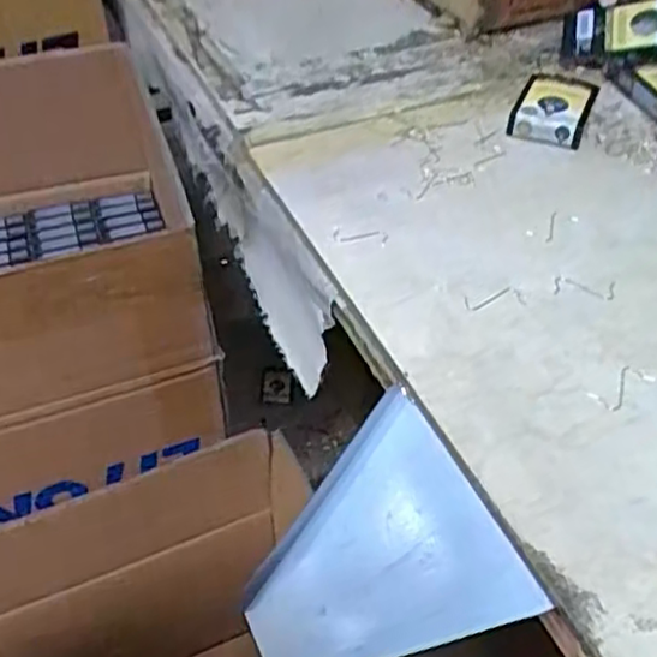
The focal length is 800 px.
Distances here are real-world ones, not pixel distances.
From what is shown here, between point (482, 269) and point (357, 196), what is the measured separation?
0.103m

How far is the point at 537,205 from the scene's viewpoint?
0.551m

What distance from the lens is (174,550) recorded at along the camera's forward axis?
0.829 m

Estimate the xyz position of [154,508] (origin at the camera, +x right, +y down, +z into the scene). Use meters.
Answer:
(-0.169, 0.175, 0.771)

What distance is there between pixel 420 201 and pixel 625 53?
0.256 metres

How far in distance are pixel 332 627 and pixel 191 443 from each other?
0.377 m

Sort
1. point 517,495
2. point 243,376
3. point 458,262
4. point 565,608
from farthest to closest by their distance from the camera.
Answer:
1. point 243,376
2. point 458,262
3. point 517,495
4. point 565,608

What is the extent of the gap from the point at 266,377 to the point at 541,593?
407 mm

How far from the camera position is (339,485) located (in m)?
0.440

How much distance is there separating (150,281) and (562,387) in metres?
0.323

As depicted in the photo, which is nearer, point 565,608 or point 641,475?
point 565,608

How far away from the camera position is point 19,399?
639 millimetres

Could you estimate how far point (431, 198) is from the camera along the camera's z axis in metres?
0.548

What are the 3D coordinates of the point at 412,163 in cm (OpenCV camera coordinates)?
(6.0, -11.7, 57.1)

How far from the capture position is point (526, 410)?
42.2cm

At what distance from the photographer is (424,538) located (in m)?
0.400

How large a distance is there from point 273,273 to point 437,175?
13.7cm

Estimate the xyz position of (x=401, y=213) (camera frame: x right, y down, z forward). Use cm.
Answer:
(4.9, -7.7, 53.4)

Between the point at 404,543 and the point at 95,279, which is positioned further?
the point at 95,279

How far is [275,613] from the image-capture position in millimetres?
429

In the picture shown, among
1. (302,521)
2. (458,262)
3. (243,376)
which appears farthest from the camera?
(243,376)

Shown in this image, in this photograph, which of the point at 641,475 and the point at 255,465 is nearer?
the point at 641,475

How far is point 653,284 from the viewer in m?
0.498
